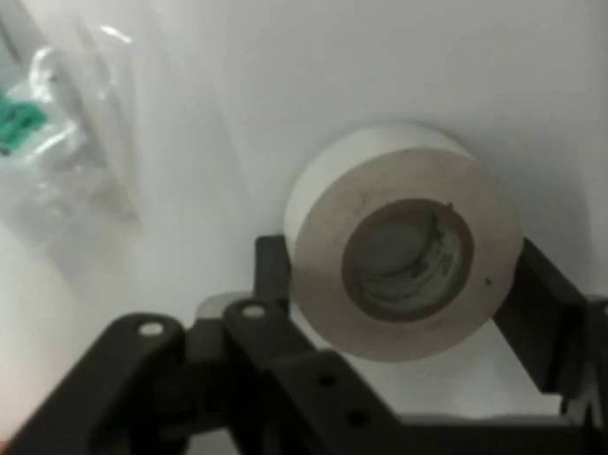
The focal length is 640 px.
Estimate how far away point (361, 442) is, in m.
0.081
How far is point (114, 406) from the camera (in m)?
0.095
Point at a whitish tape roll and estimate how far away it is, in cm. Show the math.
Position in the image: (404, 234)
Edge pixels: (322, 154), (469, 334)
Span in the image = sqrt((469 - 322)^2 + (334 - 154)^2) = 232 px
Real span: about 5.8 cm
Depth = focal length * real span / span in the image = 640 * 5.8 / 232 = 16.0 cm
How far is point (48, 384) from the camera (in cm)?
17.8
